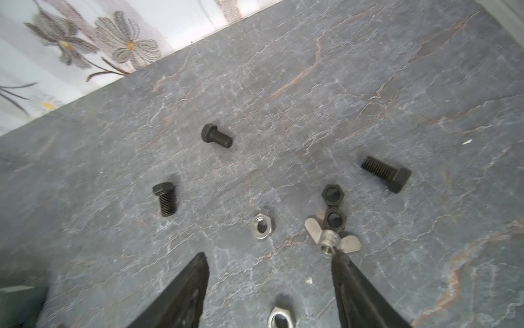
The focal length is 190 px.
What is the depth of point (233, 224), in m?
0.224
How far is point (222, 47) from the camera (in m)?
0.331
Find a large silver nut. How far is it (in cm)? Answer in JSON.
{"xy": [279, 311], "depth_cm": 17.3}
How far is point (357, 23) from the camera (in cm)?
26.6
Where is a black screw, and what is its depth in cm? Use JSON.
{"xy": [211, 135], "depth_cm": 25.3}
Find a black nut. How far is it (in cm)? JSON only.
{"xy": [332, 194], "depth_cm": 19.6}
